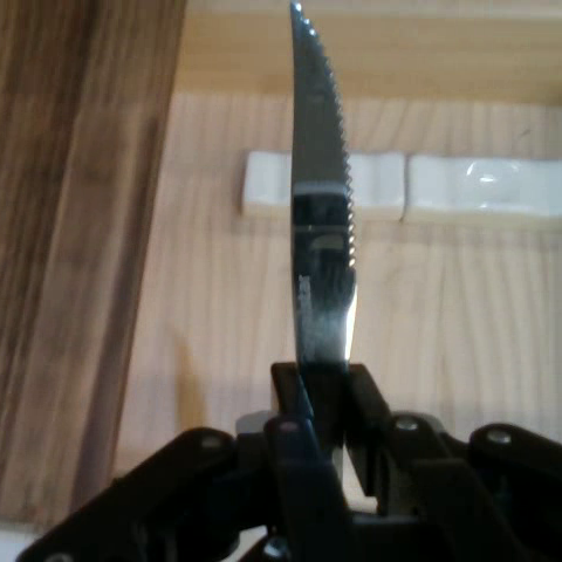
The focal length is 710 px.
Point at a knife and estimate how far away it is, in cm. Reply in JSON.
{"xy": [324, 287], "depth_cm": 16.8}
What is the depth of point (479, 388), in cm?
43.7
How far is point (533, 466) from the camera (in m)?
0.125
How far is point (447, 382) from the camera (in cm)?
44.1
